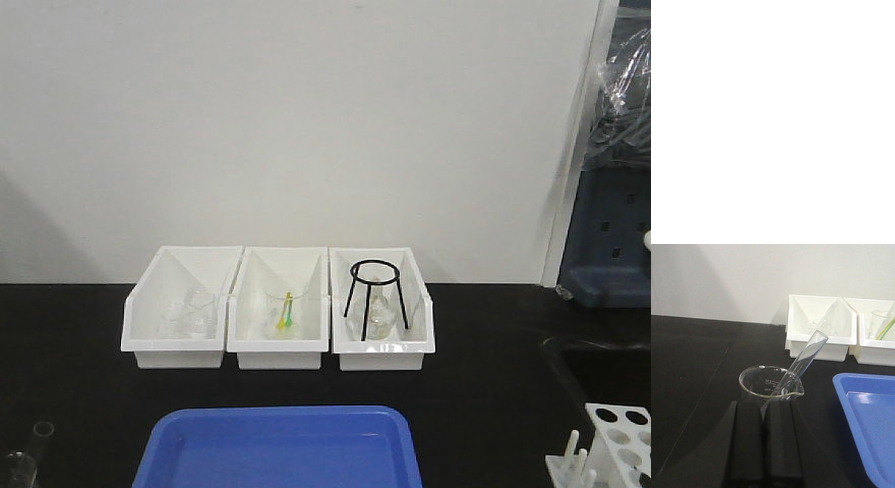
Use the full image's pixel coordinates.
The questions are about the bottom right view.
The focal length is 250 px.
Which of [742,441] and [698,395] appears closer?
[742,441]

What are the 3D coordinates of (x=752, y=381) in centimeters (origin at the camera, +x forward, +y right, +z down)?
(32.7, -2.7, 2.0)

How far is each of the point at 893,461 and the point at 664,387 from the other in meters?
0.38

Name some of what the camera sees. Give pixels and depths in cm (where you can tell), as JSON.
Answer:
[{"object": "blue tray", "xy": [891, 422], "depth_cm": 40.3}, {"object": "test tube", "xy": [808, 355], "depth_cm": 29.2}, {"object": "beaker", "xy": [759, 384]}, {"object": "tabletop", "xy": [667, 396], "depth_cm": 42.5}]

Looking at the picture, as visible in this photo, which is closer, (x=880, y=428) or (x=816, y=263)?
(x=880, y=428)

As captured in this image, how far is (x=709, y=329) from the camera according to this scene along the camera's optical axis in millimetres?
742

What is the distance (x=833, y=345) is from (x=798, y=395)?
30.3 centimetres

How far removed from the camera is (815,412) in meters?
0.41

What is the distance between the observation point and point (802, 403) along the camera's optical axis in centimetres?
43.0

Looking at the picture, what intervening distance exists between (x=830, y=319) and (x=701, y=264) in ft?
1.42

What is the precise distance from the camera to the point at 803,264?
2.450 feet

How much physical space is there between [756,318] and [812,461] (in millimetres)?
778

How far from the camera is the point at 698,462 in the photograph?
0.234 ft

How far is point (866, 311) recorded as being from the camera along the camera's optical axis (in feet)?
2.40

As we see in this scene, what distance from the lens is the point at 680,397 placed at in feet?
1.40

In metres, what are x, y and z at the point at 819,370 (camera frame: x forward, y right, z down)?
(0.544, 0.100, 0.010)

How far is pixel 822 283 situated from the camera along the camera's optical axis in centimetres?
76.8

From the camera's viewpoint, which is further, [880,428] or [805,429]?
[880,428]
